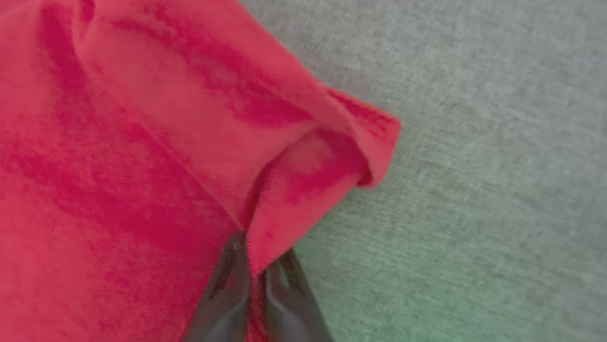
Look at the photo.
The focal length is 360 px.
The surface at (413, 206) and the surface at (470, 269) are 2.3 cm apart.
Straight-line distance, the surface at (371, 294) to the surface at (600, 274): 6.5 cm.
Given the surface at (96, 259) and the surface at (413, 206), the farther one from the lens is the surface at (413, 206).
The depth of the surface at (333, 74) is 11.1 cm.
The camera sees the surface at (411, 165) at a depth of 11.1 cm.
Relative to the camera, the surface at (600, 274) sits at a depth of 11.2 cm.
